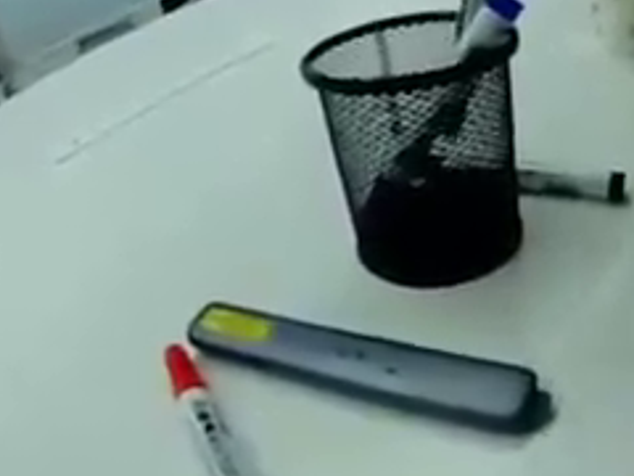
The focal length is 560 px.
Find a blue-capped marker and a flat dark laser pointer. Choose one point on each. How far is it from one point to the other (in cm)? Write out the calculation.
Blue-capped marker: pixel (500, 14), depth ≈ 19.4 cm
Flat dark laser pointer: pixel (373, 366), depth ≈ 19.9 cm
Offset across the image ≈ 14.1 cm
Depth offset = 19.9 - 19.4 = 0.5 cm
Total distance = √(offset across the image² + depth offset²) = √(14.1² + 0.5²) = 14.1 cm
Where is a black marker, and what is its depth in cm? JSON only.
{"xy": [579, 183], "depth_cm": 27.1}
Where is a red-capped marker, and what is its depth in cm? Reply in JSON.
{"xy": [233, 472], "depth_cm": 17.2}
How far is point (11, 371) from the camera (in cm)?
25.2
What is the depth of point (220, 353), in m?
0.226
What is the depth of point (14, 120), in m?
0.706
